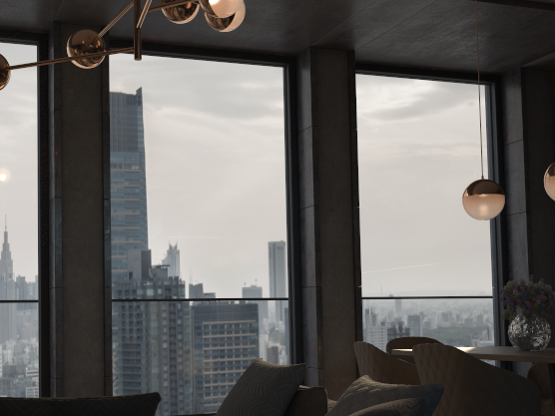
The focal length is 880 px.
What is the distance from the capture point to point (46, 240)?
236 inches

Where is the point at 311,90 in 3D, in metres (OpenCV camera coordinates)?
(0.25, -0.87, 6.69)

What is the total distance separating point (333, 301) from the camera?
21.6 ft

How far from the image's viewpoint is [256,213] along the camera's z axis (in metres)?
6.70

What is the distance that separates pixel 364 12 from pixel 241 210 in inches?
66.6

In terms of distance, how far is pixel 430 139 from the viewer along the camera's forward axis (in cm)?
741

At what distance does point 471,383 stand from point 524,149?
12.6ft

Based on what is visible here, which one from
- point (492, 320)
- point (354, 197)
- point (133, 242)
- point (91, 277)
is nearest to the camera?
point (91, 277)

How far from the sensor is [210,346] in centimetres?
642

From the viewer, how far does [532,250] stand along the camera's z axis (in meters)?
7.31

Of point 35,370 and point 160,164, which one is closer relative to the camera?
point 35,370

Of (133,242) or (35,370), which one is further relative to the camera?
(133,242)

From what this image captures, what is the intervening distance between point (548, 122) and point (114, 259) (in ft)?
12.6

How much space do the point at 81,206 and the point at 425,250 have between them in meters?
2.89

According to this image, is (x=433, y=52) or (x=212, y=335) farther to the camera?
(x=433, y=52)

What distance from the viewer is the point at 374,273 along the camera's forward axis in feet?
23.1

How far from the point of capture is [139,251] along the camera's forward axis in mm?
6301

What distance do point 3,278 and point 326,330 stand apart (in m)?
2.36

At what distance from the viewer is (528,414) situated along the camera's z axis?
404 centimetres

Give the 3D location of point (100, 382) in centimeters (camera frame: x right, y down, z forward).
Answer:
(-119, 117, 580)

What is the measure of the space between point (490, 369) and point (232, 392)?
1.16m

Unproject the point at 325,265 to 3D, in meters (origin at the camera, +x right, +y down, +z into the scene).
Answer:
(0.36, 0.43, 6.59)

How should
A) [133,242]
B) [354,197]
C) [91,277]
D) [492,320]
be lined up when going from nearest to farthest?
[91,277], [133,242], [354,197], [492,320]
